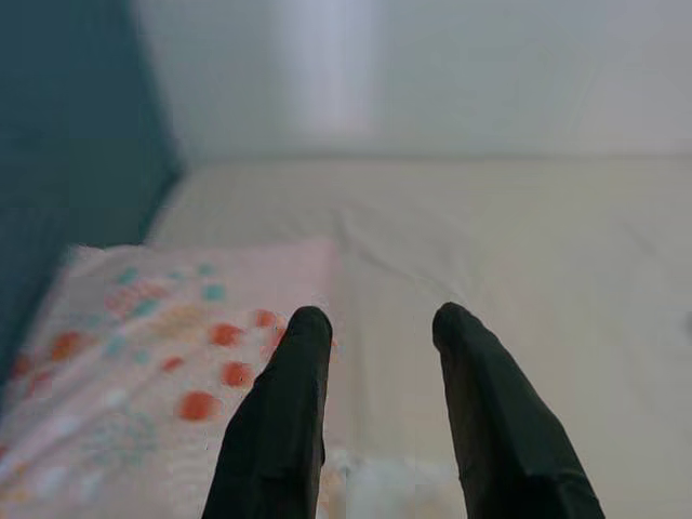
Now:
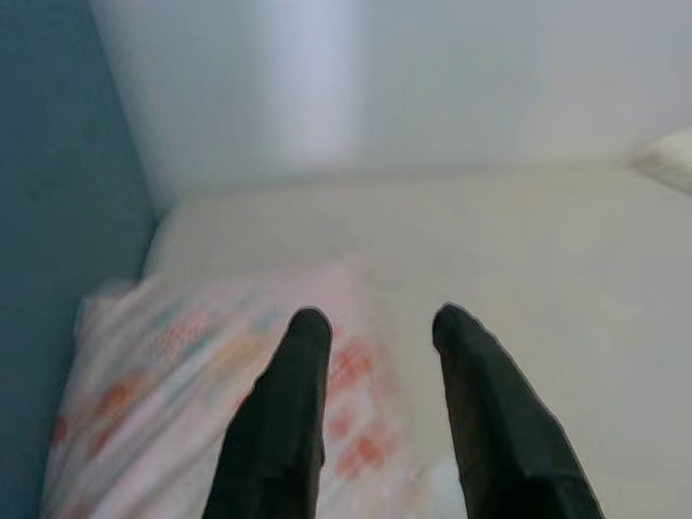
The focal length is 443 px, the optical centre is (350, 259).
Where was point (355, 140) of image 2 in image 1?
[377, 119]
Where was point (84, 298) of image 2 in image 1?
[68, 247]
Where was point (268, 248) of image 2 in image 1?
[270, 220]
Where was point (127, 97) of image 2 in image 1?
[152, 61]
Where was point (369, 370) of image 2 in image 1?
hidden
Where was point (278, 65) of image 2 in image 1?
[301, 36]
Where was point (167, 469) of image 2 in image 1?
[85, 415]
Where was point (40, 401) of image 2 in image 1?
[5, 337]
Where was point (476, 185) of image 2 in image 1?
[501, 176]
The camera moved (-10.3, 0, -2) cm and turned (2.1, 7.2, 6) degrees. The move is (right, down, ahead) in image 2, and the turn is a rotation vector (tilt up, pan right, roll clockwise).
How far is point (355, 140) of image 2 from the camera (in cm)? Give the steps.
Match in image 1: (377, 119)
Lens distortion: small
Without the rotation = (377, 119) rotated by (-2.1, -7.2, -6) degrees = (308, 137)
Parallax in x = 308 - 355 = -47 px
Pixels from centre = 308 - 350 = -42 px
Depth = (focal length × move right - pixels from centre × move ahead) / parallax = (443 × (-10.3) - (-42) × (-2)) / (-47) = (-4562.9 - 84) / (-47) = -4646.9 / (-47) = 98.9 cm
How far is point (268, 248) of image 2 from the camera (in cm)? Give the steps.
Match in image 1: (270, 220)
Lens distortion: small
Without the rotation = (270, 220) rotated by (-2.1, -7.2, -6) degrees = (208, 247)
Parallax in x = 208 - 268 = -60 px
Pixels from centre = 208 - 350 = -142 px
Depth = (focal length × move right - pixels from centre × move ahead) / parallax = (443 × (-10.3) - (-142) × (-2)) / (-60) = (-4562.9 - 284) / (-60) = -4846.9 / (-60) = 80.8 cm
